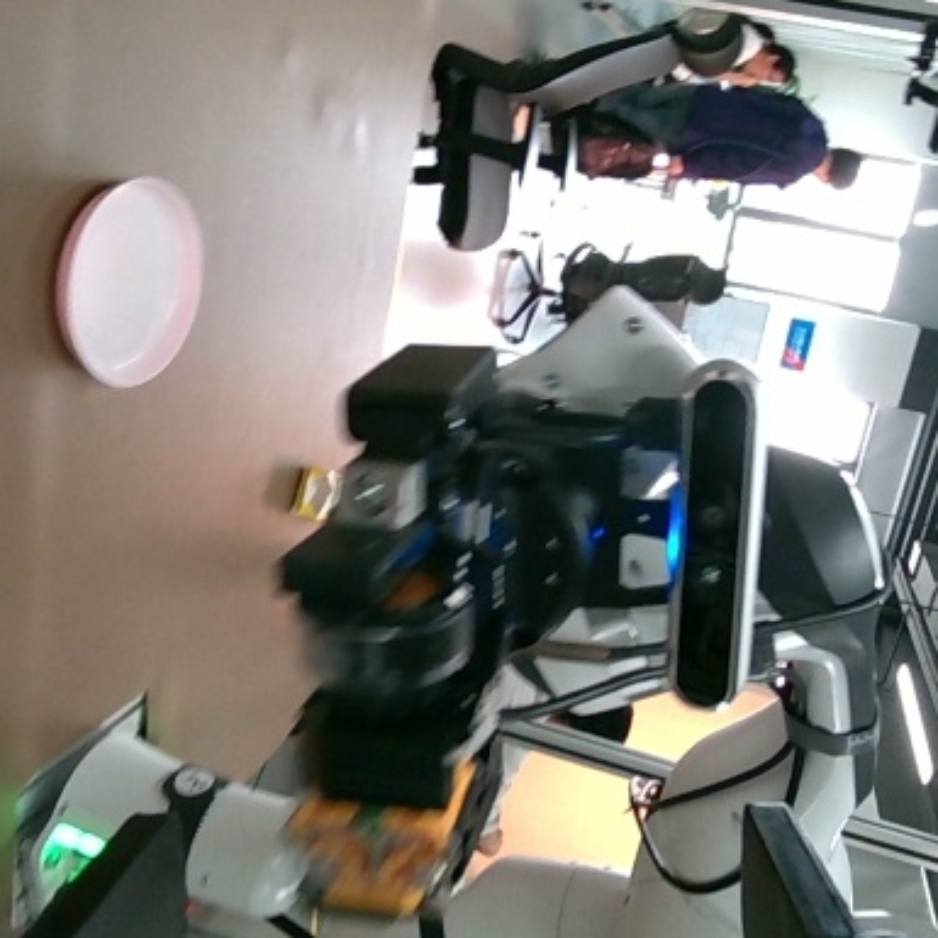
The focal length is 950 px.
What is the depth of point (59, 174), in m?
0.75
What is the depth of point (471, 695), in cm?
31.6
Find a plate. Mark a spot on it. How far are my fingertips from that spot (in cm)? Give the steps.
Where the fingertips would meet: pixel (469, 825), depth ≈ 16.4 cm
Plate: pixel (127, 276), depth ≈ 84.8 cm
Forward = object depth - fingertip depth = 84.8 - 16.4 = 68.4 cm
Right of the fingertips ≈ -35.1 cm
Down from the fingertips ≈ -23.6 cm
Straight-line distance = sqrt(forward^2 + right^2 + down^2) = sqrt(68.4^2 + (-35.1)^2 + (-23.6)^2) = 80.4 cm
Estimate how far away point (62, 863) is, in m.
0.91
